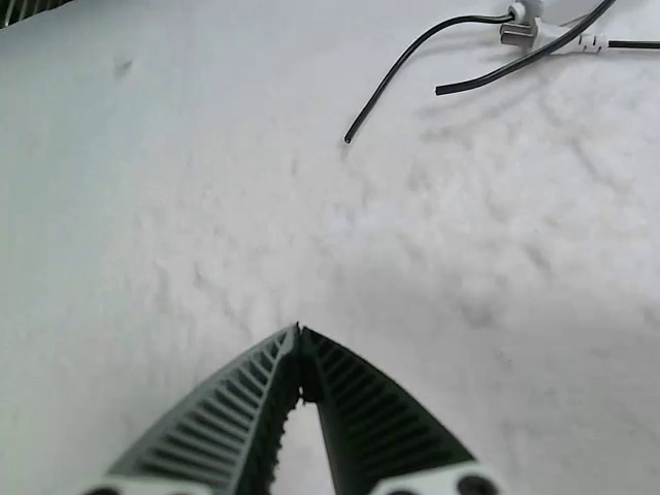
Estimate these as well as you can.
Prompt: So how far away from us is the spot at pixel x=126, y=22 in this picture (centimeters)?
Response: Roughly 36 centimeters.

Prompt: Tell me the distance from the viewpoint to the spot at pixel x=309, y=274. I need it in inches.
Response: It's 9 inches away.

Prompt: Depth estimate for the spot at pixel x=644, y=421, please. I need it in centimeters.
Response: About 16 centimeters.

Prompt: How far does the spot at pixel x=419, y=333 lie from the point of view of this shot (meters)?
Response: Estimated at 0.20 meters.

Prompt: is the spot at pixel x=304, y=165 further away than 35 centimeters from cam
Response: no

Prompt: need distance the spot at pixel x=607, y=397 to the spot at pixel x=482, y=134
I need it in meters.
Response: Roughly 0.13 meters.

